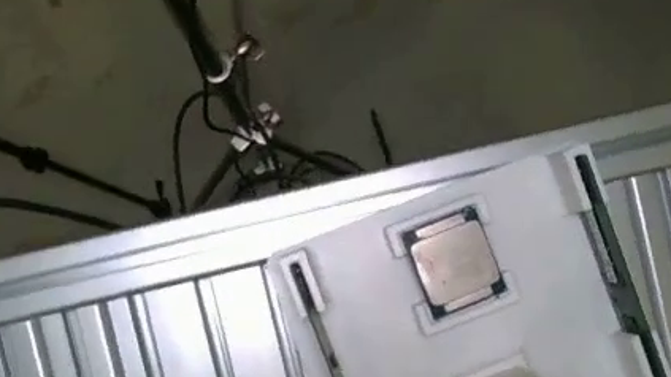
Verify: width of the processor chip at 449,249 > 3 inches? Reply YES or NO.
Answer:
NO.
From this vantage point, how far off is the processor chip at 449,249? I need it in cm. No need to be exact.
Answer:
Somewhere near 35 centimeters.
